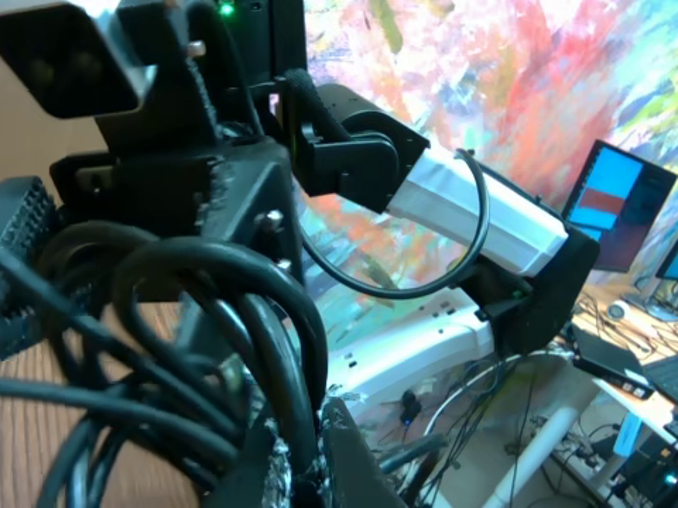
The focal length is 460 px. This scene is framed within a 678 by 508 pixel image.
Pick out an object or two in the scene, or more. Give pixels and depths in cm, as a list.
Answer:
- brightly painted wall (499, 71): 110.9 cm

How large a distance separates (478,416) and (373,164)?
4.069 feet

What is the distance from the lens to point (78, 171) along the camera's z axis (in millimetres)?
197

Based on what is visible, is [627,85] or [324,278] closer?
[324,278]

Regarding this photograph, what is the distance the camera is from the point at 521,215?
37.3 cm

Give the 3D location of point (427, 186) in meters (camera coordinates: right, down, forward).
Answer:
(0.060, -0.046, 0.320)

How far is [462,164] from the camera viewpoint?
0.336 metres

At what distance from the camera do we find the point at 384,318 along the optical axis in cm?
141.0

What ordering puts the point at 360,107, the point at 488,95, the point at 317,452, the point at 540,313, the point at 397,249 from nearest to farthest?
the point at 317,452, the point at 360,107, the point at 540,313, the point at 488,95, the point at 397,249

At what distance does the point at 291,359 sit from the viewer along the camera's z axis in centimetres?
9.0

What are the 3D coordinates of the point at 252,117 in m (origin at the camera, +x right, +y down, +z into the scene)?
(-0.047, -0.074, 0.247)

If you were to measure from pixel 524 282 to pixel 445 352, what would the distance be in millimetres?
93

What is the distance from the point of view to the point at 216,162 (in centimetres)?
17.0

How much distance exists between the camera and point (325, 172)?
10.65 inches

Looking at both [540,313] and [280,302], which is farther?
[540,313]

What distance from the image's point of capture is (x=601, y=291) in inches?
71.29

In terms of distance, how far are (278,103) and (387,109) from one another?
78.1 cm

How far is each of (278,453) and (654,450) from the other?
134.4 cm
